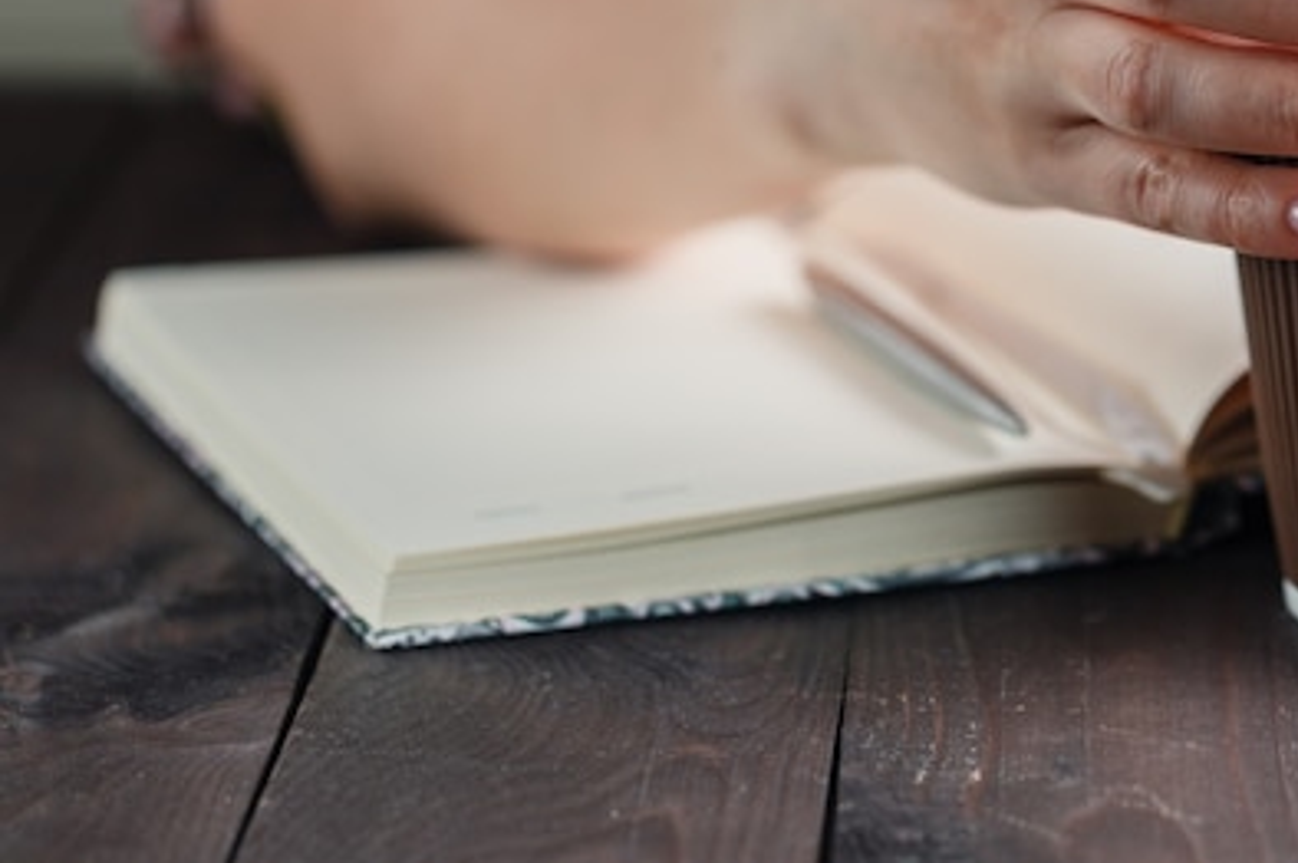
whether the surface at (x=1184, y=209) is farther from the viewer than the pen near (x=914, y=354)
no
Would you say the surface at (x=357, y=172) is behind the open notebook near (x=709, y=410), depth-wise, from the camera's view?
yes
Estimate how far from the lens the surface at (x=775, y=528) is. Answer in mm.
Around 929 mm.
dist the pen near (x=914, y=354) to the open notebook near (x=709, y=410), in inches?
It comes to 1.8 in.
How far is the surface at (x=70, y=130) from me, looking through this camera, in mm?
1352 mm.
